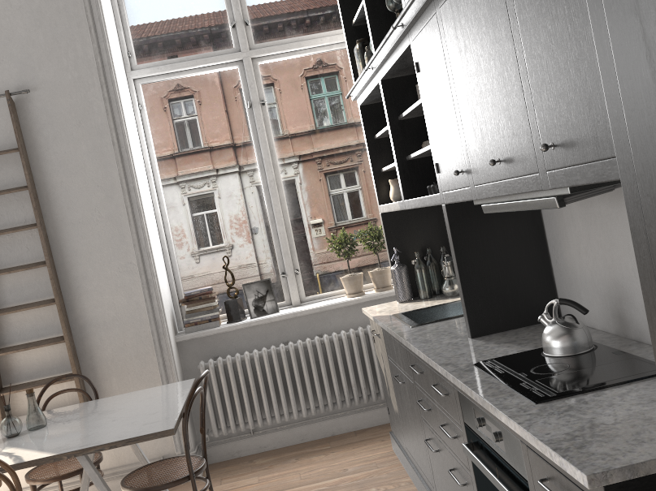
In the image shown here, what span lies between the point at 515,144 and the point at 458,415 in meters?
1.09

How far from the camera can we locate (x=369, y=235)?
17.7 ft

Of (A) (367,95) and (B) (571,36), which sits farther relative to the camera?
(A) (367,95)

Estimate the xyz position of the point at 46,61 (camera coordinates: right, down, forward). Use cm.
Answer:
(-187, -123, 477)

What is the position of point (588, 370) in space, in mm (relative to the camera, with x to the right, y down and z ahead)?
(797, 383, 2215)

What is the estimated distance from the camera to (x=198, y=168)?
17.7 ft

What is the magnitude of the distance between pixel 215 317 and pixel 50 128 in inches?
67.0

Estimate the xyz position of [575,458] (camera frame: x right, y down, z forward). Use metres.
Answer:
(0.54, 0.47, 1.59)

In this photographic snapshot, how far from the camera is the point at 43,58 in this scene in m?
4.77

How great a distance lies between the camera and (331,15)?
17.9ft

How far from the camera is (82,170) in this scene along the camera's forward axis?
15.8ft

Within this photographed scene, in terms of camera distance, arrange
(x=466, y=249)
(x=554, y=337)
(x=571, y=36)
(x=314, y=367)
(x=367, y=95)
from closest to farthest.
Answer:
(x=571, y=36), (x=554, y=337), (x=466, y=249), (x=367, y=95), (x=314, y=367)

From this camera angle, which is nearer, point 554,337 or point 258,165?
point 554,337

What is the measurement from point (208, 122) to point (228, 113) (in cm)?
16

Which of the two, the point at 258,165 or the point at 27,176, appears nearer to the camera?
the point at 27,176

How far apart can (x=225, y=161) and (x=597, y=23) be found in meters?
4.44

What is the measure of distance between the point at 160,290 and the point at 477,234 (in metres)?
2.57

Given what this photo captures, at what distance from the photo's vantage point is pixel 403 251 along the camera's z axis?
4642mm

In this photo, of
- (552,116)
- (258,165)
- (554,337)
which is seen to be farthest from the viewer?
(258,165)

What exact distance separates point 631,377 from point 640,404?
23 cm

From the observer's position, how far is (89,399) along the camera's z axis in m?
4.47

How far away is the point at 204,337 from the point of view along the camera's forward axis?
17.0 ft

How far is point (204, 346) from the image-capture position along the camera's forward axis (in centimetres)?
519
